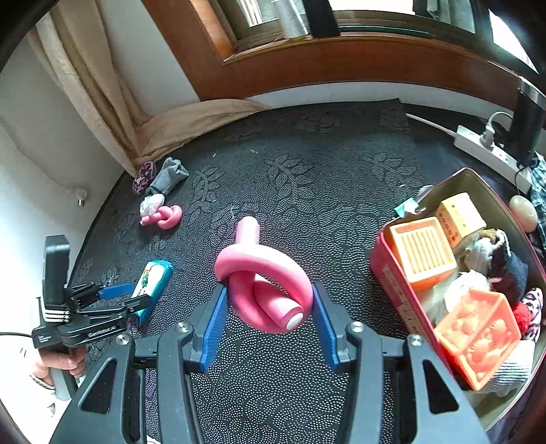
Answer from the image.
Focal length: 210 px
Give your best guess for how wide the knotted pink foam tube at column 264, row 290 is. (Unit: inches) It measures about 2.2 in.
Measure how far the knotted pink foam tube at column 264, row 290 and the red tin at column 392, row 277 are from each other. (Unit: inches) Roughly 4.6 in.
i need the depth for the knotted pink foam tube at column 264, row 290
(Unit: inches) That's 4.2 in.
